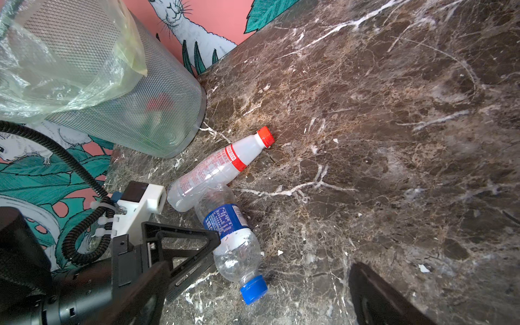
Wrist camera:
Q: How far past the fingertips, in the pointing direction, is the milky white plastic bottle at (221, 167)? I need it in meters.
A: roughly 0.199 meters
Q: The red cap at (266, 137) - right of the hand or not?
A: yep
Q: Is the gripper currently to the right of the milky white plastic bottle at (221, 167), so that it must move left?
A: yep
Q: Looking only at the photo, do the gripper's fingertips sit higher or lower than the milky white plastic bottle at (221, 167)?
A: lower
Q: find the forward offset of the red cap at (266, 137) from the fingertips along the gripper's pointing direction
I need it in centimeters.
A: roughly 21.5 centimeters
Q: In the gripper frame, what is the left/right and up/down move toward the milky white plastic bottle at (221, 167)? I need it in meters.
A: left: 0.055 meters and down: 0.042 meters
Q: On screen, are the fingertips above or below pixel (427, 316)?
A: above
